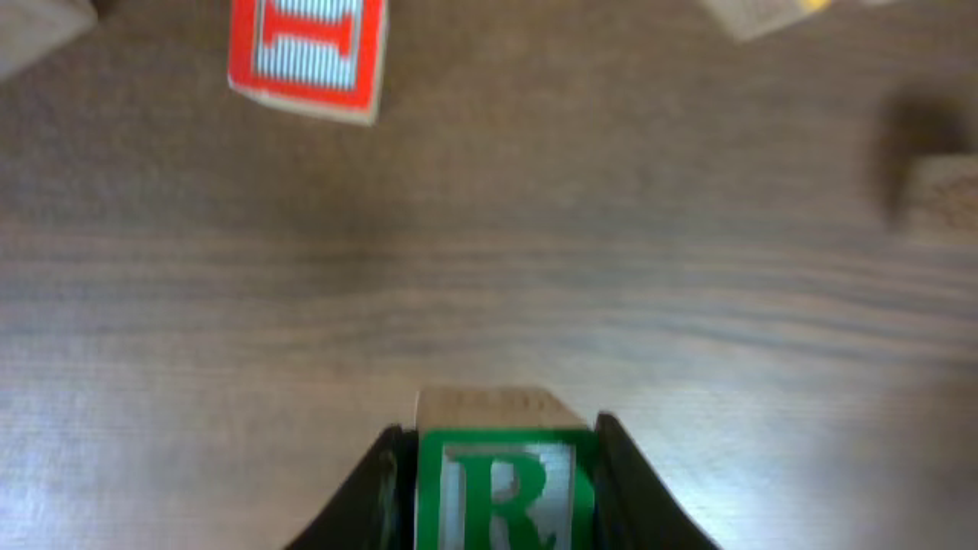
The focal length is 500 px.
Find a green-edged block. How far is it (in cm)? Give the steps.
Position in the image: (505, 478)
Opposite edges: (417, 489), (593, 489)
Apparent size = 593 - 417 = 176 px
Physical size ≈ 2.6 cm
Distance = focal length · physical size / apparent size = 500 · 2.6 / 176 = 7.4 cm
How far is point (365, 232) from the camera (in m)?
0.149
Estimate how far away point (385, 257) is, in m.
0.151
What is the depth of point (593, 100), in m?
0.152
